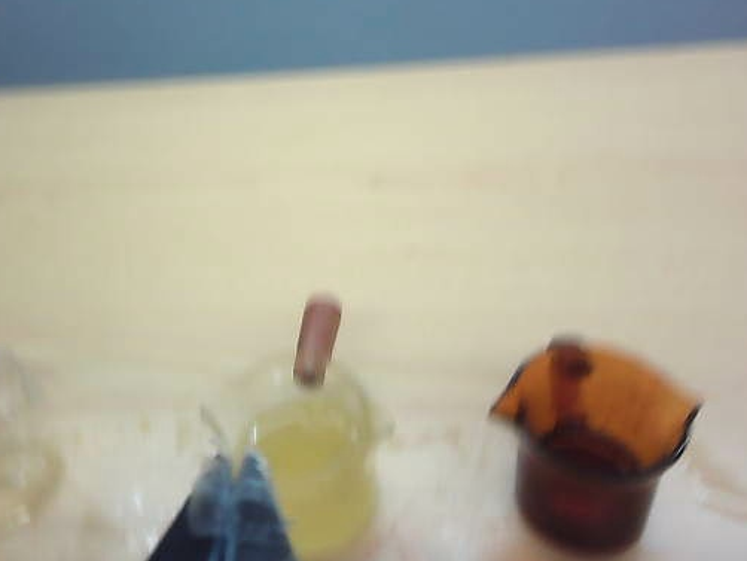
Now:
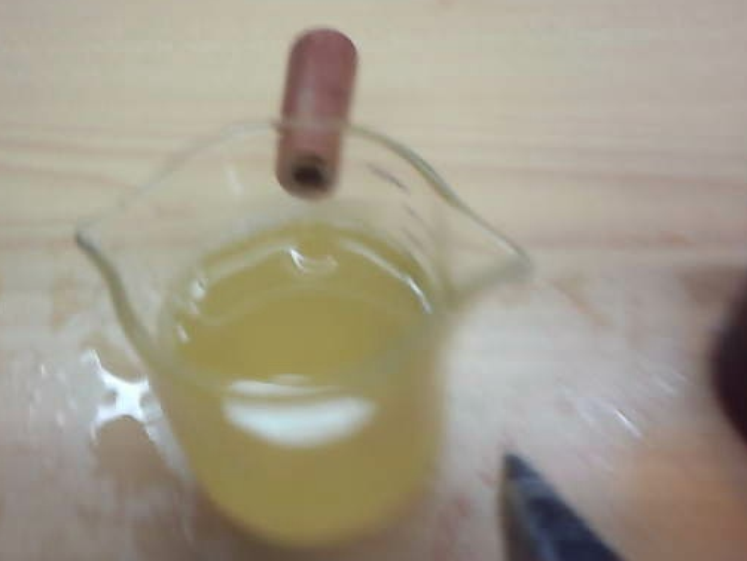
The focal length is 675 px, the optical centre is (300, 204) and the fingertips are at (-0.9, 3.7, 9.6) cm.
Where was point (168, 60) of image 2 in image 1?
[236, 289]
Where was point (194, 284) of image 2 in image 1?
[254, 432]
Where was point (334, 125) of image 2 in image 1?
[321, 358]
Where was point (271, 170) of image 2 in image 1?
[293, 369]
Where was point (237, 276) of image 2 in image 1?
[276, 429]
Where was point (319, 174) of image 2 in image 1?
[314, 378]
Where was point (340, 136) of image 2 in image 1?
[322, 362]
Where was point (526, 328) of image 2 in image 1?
[425, 457]
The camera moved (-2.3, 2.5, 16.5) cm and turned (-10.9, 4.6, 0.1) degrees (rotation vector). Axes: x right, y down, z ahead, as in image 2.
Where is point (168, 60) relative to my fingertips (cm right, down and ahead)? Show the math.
Same point in image 1: (236, 289)
Lens distortion: small
Corrected for the turn = (236, 289) rotated by (10.9, -4.6, -0.1) degrees = (181, 160)
Parallax in y = 160 - 60 = 100 px
Pixels from centre = 160 - 204 = -44 px
Depth = (focal length * move down - pixels from centre * move ahead) / parallax = (675 * 2.5 - (-44) * 16.5) / 100 = (1687.5 - (-726)) / 100 = 2413.5 / 100 = 24.1 cm
Right of the camera = (x - centre x) * depth / focal length = (168 - 300) * 24.1 / 675 = -4.7 cm
Down from the camera = (y - centre y) * depth / focal length = (60 - 204) * 24.1 / 675 = -5.1 cm
From the fingertips = (right, down, depth) - fingertips = (-4.7, -5.1, 24.1) - (-0.9, 3.7, 9.6) = (-3.8, -8.8, 14.5) cm
Is that point where the fingertips would close? no
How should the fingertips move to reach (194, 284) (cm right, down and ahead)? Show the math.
Same point in image 1: (254, 432)
Lens distortion: small, but there's too little parallax to triangulate reliably
Estimated depth ≈ 17.5 cm
Right of the camera = (x - centre x) * depth / focal length = (194 - 300) * 17.5 / 675 = -2.7 cm
Down from the camera = (y - centre y) * depth / focal length = (284 - 204) * 17.5 / 675 = 2.1 cm
From the fingertips = (right, down, depth) - fingertips = (-2.7, 2.1, 17.5) - (-0.9, 3.7, 9.6) = (-1.8, -1.6, 7.9) cm
Is that point where the fingertips would close? no
